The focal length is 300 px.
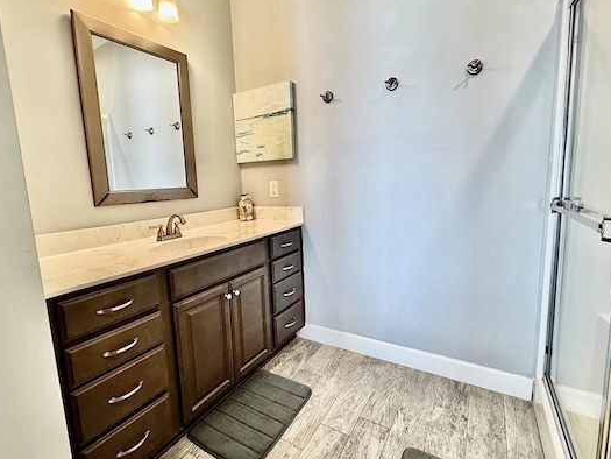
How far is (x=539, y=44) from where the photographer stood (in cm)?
138

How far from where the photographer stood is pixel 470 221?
64.8 inches

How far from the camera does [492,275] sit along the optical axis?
1.64 metres

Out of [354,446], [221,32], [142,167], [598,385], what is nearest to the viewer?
[598,385]

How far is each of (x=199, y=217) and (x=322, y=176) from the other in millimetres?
874

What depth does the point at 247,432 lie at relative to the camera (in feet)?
4.82

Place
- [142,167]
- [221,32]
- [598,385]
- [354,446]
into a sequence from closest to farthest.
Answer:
[598,385], [354,446], [142,167], [221,32]

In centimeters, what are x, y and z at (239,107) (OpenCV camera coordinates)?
(-49, -90, 221)

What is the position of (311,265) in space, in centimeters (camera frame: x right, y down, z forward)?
(4, 25, 220)

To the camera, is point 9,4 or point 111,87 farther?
point 111,87

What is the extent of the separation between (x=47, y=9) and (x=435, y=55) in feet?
6.08

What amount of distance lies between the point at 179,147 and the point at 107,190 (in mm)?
520

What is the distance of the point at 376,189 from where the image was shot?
1.86 meters

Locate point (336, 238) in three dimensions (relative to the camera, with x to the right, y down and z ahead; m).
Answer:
(0.21, 0.05, 2.07)

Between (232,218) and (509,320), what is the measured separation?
185cm

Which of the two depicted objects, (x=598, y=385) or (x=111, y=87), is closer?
(x=598, y=385)

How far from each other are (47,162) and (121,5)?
931 mm

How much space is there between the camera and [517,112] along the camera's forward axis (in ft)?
4.79

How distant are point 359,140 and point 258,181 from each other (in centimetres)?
83

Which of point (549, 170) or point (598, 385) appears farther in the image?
point (549, 170)

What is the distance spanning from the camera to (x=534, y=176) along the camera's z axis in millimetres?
1477

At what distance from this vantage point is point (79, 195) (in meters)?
1.47

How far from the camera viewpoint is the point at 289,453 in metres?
1.37
